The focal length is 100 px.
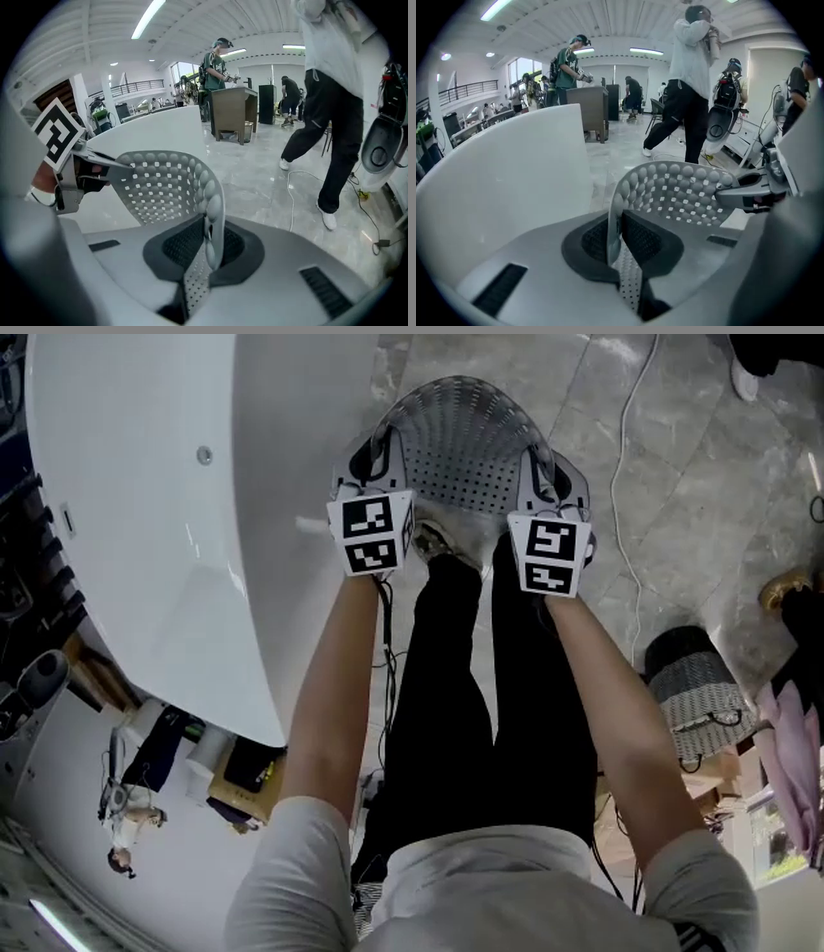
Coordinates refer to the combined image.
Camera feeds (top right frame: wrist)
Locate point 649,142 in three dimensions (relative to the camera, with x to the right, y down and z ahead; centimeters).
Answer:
(32.6, -21.7, 100.6)

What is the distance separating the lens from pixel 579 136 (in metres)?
0.428

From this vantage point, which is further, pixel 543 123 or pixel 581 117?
pixel 581 117

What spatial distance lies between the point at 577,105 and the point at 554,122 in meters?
0.203

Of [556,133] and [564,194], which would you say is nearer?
[556,133]

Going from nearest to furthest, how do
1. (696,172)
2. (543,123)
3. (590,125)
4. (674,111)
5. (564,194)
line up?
(696,172), (543,123), (564,194), (674,111), (590,125)

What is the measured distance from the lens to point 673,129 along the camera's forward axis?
0.756 m

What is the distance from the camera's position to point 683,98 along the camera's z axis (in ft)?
1.807

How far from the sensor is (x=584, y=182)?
516 mm

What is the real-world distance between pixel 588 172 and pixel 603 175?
0.802 ft

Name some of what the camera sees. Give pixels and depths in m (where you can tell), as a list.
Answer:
- mat [684,190]: 0.156 m
- tub wall [500,171]

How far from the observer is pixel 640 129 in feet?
6.915

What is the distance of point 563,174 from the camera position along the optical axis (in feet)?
0.978

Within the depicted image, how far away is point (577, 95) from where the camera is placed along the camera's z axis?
3.230 ft

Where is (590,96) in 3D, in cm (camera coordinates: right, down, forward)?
(-35.2, -80.6, 100.6)

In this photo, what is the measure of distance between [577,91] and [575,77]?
32.8cm

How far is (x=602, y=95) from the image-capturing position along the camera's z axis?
1.016 m

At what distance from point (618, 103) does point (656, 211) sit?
3015 millimetres
